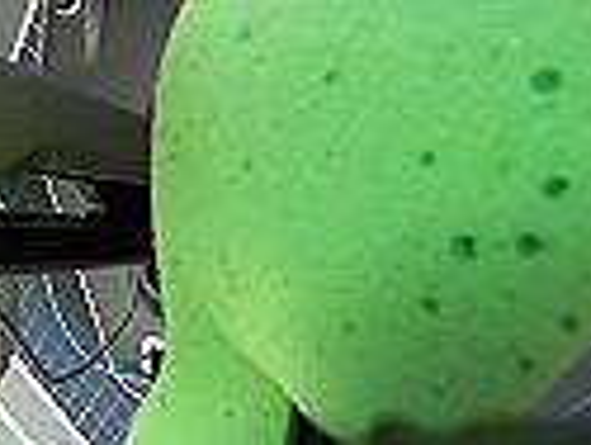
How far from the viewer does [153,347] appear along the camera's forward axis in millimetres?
465

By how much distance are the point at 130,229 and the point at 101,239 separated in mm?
20

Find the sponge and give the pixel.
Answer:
(380, 201)

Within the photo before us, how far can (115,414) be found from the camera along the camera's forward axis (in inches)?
35.60

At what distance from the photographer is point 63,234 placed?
0.167m

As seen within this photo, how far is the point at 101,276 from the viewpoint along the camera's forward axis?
0.500 metres

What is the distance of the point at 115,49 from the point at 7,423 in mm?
943

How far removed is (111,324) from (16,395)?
0.726 m

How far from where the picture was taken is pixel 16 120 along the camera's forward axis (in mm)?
129

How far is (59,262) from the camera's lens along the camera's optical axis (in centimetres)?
16.6

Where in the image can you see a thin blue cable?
(78, 347)

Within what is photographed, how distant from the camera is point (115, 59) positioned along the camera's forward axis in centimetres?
49.1

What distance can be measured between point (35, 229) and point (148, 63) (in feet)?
1.238

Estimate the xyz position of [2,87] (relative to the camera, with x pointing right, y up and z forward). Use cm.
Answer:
(-9.3, 4.3, 12.2)

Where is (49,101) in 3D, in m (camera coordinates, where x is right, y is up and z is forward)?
(-0.087, 0.043, 0.139)

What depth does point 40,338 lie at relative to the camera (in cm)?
91.7
